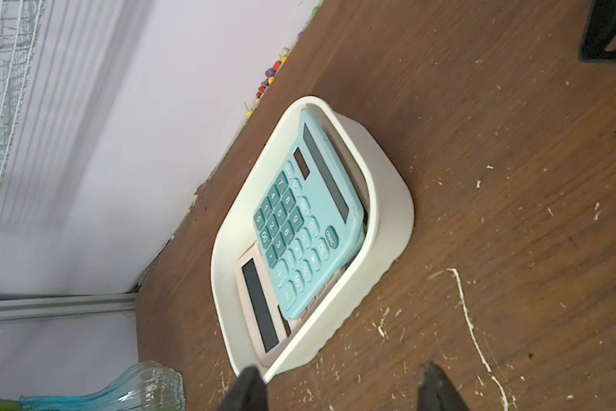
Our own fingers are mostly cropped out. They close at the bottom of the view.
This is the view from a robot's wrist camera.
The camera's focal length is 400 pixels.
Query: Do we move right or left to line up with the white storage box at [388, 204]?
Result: right
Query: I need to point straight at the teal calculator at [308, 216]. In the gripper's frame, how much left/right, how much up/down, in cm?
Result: left by 2.8 and down by 10.7
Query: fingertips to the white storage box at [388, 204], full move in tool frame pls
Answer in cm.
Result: right by 3.6, down by 7.2 and forward by 19.4
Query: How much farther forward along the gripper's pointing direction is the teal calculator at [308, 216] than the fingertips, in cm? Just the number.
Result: 23.2
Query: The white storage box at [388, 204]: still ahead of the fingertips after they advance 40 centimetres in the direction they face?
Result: No
